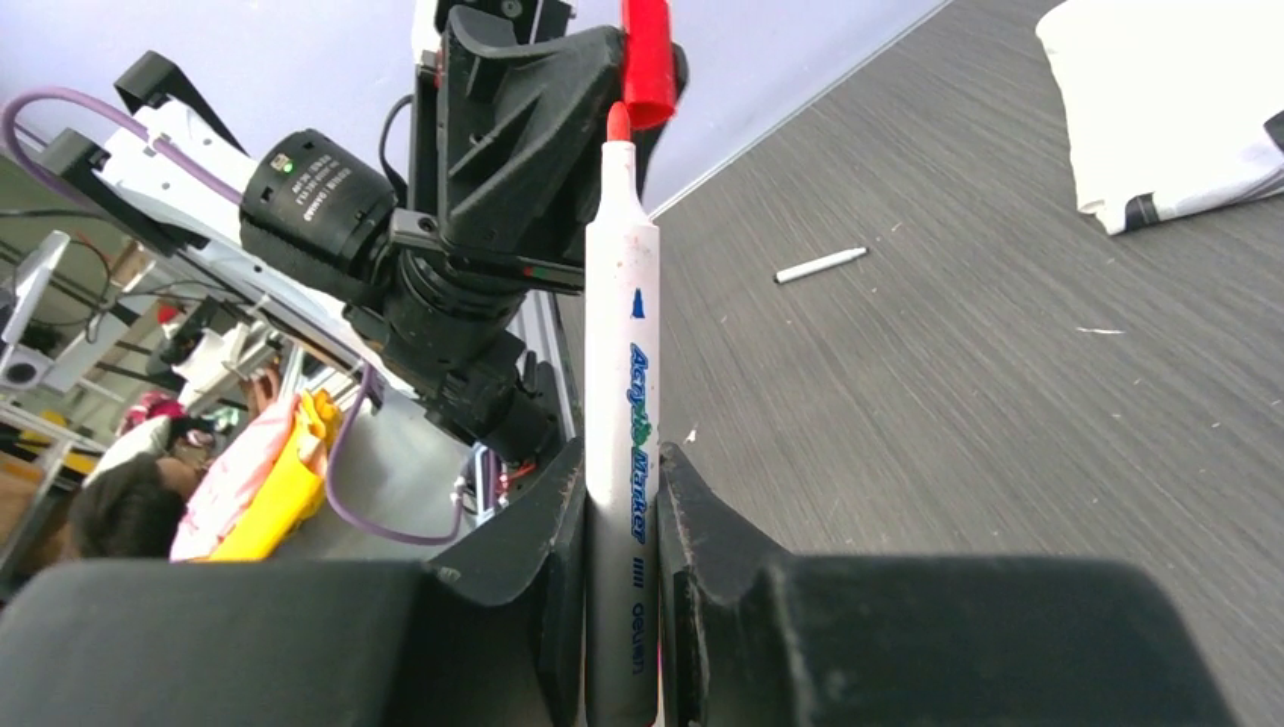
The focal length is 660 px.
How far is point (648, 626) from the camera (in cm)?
10.4
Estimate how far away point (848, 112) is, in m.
0.672
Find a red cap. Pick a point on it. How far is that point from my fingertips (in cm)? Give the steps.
Where the fingertips would meet: pixel (620, 451), depth ≈ 14.9 cm
Red cap: pixel (648, 41), depth ≈ 15.2 cm
Forward = object depth − fingertip depth = 15.2 − 14.9 = 0.3 cm
Right of the fingertips ≈ 0.6 cm
Down from the fingertips ≈ -9.5 cm
Distance = √(forward² + right² + down²) = √(0.3² + 0.6² + (-9.5)²) = 9.5 cm
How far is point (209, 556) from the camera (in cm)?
80.6
